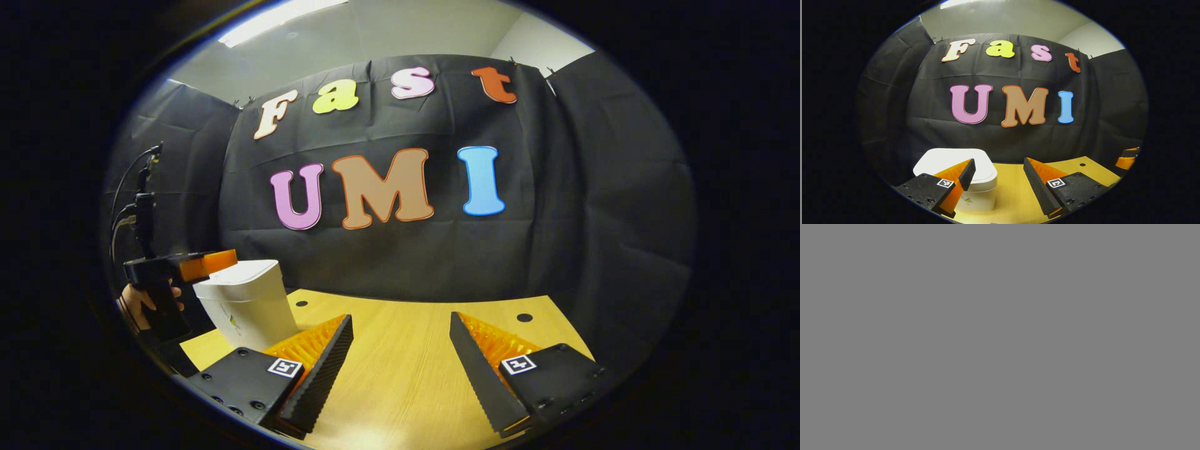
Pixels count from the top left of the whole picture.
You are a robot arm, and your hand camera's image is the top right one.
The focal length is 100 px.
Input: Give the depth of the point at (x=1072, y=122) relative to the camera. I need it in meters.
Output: 0.611 meters.
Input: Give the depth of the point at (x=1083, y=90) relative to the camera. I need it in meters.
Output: 0.583 meters.
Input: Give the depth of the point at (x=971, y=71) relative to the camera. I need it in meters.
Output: 0.636 meters.
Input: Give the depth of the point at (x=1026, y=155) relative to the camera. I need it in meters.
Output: 0.669 meters.
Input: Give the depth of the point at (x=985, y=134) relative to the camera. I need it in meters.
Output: 0.651 meters.
